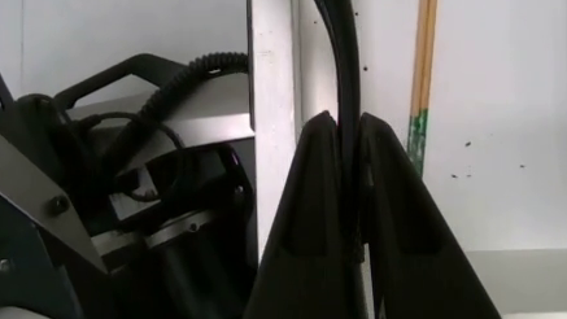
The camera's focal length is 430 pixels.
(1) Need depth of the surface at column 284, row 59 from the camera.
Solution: 0.189 m.
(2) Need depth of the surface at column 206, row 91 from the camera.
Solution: 0.532 m.
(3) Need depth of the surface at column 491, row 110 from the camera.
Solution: 0.332 m.
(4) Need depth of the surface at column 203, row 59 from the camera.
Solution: 0.535 m.
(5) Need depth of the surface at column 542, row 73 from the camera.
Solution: 0.325 m.
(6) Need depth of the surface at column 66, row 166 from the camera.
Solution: 0.494 m.
